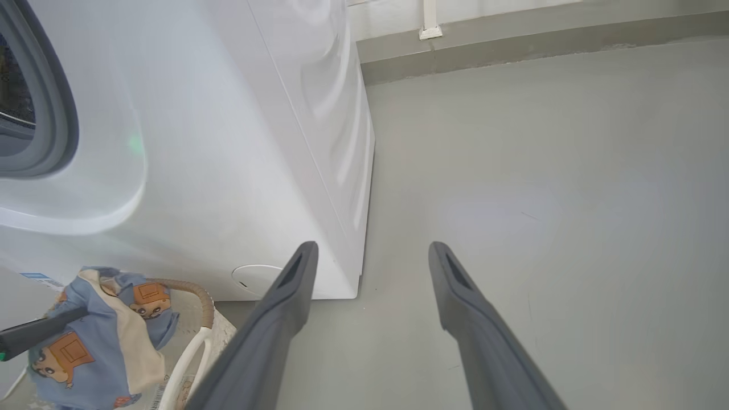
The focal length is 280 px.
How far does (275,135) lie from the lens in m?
0.201

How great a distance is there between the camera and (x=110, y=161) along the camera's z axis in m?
0.246

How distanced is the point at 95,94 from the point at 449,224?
17.85 inches

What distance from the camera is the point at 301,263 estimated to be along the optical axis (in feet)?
0.286

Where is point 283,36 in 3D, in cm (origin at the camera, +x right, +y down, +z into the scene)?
(-6.3, -13.4, 22.1)

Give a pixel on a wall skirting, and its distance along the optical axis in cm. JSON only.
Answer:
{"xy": [512, 51], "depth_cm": 80.2}

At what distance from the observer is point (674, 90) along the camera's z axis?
58.9 cm

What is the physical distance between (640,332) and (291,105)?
44.9 cm

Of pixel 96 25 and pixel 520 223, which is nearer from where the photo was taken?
pixel 96 25

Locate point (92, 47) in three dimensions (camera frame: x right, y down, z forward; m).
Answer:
(-0.171, -0.100, 0.169)

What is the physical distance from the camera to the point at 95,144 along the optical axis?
0.770 feet

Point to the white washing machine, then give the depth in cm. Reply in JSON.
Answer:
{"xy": [228, 142], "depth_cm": 19.8}

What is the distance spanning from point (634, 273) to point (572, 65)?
2.157 feet

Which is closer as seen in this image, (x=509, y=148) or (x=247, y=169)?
(x=247, y=169)

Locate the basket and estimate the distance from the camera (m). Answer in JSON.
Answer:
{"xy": [193, 290], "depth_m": 0.329}

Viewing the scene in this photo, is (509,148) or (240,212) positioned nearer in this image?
(240,212)

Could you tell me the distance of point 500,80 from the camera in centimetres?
77.9

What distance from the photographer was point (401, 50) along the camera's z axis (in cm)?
84.7

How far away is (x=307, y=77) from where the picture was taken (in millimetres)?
265

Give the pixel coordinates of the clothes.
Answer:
[102,342]

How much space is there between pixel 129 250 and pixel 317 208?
0.827 feet
